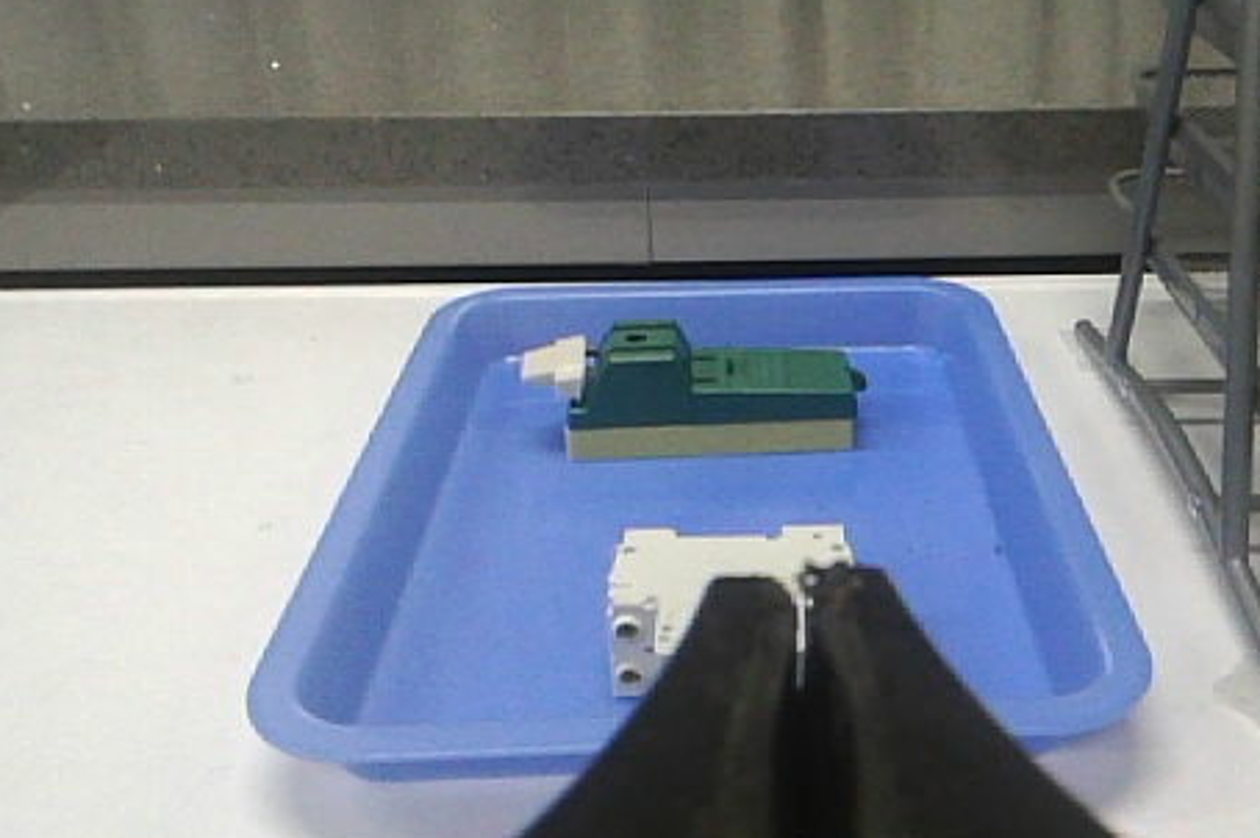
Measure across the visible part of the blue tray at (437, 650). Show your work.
True span ≈ 26.2 cm
Edges: (321, 542), (1078, 498)
Span in pixels = √((1078 - 321)² + (542 - 498)²) = 758 px
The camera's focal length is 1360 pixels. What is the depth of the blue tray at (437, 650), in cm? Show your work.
Distance = focal length · true span / span in pixels = 1360 · 26.2 / 758 = 47.0 cm
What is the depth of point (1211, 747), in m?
0.412
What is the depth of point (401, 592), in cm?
47.8
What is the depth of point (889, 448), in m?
0.573
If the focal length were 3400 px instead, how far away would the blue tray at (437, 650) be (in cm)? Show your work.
Distance = focal length · true span / span in pixels = 3400 · 26.2 / 758 = 117.5 cm
